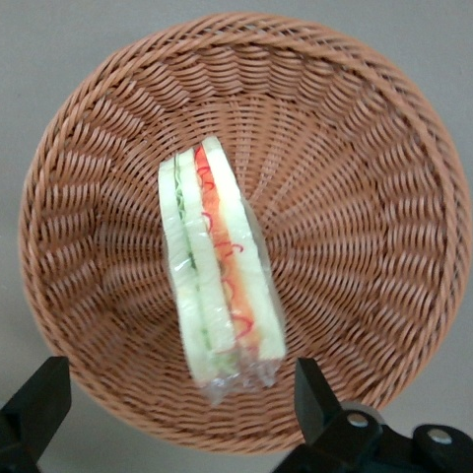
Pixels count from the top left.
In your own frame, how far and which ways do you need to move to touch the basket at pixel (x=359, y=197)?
right 0.12m, up 0.06m, forward 0.13m
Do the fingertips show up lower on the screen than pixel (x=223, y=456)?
no
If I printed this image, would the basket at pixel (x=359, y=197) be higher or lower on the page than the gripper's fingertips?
higher
